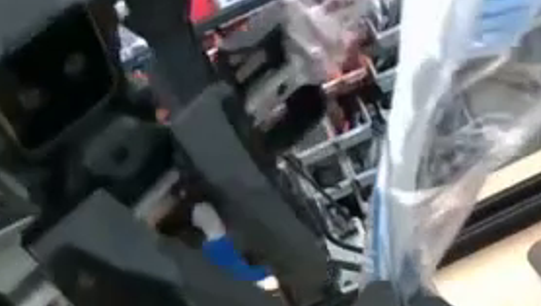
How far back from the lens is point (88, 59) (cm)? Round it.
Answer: About 22 centimeters.
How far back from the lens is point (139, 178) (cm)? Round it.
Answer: About 23 centimeters.
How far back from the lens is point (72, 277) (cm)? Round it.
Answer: About 20 centimeters.
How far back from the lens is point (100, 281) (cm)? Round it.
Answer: About 20 centimeters.
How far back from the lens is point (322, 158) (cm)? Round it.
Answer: About 228 centimeters.
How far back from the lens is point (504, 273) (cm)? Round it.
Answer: About 57 centimeters.
